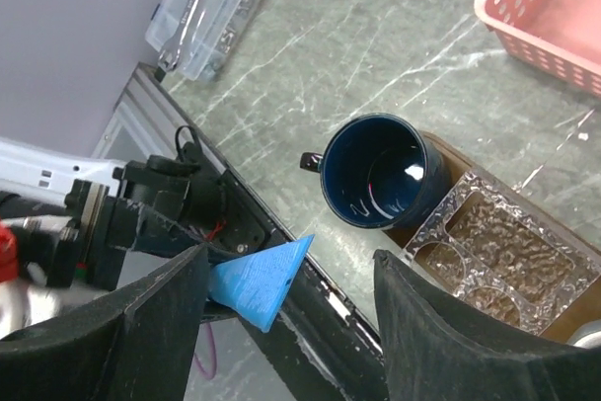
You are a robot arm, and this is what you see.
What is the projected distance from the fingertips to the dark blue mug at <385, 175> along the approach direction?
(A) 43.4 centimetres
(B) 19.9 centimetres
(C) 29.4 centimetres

(B) 19.9 centimetres

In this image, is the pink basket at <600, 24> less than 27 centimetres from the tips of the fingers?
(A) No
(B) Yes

(A) No

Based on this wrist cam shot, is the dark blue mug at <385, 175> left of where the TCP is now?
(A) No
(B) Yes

(A) No

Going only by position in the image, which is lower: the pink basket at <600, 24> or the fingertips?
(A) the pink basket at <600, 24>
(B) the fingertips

(B) the fingertips

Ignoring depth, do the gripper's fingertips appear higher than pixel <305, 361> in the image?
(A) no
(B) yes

(B) yes

